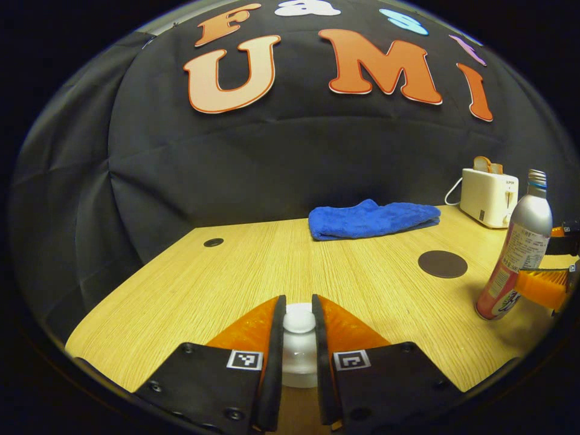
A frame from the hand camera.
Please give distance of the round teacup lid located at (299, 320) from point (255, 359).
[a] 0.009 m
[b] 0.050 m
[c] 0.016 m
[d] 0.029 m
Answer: b
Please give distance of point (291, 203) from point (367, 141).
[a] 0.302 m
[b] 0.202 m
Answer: a
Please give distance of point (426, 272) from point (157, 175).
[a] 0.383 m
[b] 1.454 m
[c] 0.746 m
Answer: c
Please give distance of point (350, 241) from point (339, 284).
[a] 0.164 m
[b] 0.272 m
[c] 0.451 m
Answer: a
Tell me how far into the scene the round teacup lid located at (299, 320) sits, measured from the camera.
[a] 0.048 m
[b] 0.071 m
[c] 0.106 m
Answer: c
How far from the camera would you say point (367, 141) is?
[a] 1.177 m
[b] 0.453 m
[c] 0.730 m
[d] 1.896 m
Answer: b
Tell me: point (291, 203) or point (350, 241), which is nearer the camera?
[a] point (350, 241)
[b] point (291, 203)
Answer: a
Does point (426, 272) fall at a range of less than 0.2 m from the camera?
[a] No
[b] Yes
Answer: a
